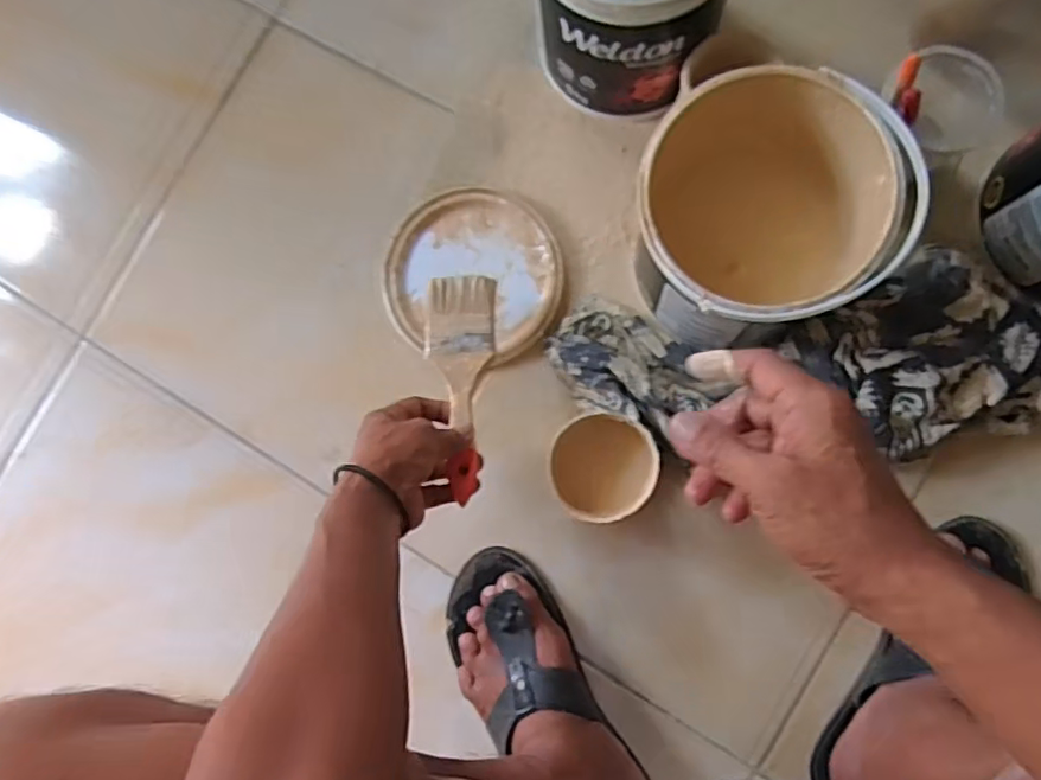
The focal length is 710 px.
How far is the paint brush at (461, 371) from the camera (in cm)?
62.1
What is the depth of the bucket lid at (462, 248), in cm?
70.1
